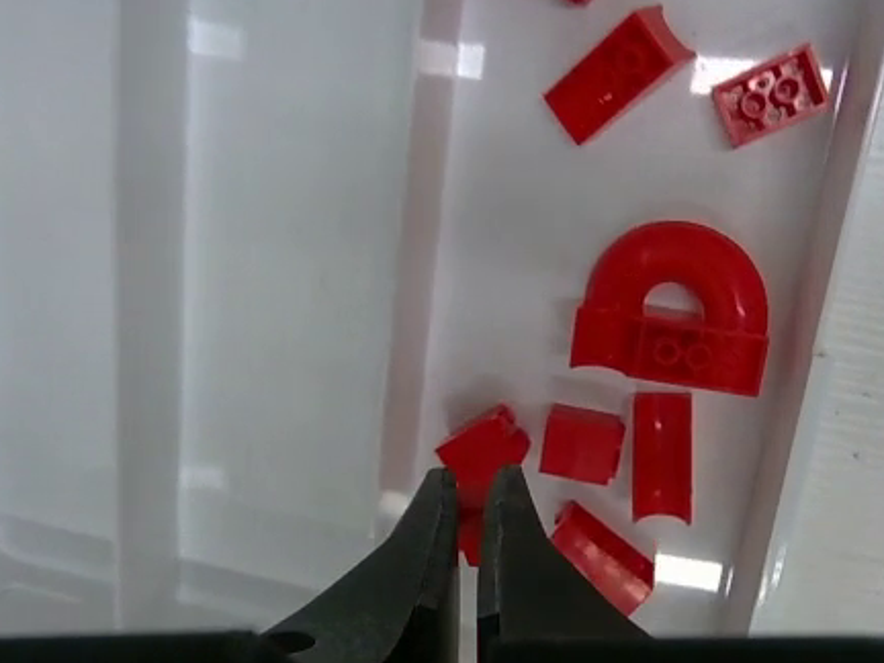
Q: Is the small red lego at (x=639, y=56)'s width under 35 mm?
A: yes
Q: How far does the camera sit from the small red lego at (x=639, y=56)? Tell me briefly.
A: Roughly 195 mm from the viewpoint.
